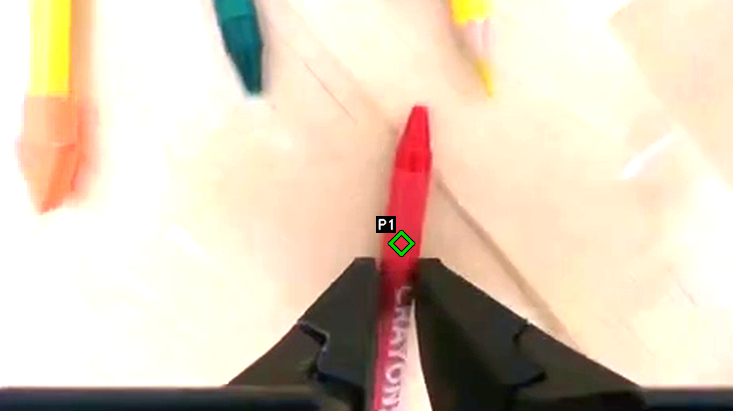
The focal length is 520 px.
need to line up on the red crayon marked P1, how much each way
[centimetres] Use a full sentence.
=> Aiming the tool tip at the red crayon marked P1 without moving forward requires 0.1 cm left and 0.8 cm up.
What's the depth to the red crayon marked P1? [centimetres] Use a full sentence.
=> The range from the camera to the red crayon marked P1 is 10.7 cm.
